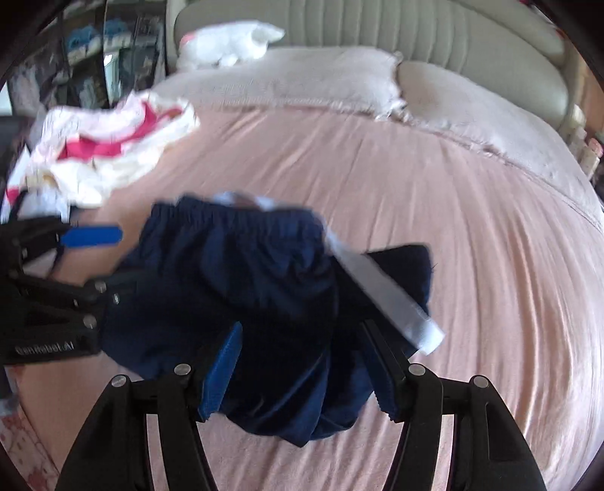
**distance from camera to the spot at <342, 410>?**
about 108 mm

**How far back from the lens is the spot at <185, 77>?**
about 373 mm

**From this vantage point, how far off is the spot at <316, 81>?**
about 301 mm

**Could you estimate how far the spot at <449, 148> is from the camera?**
about 268 mm

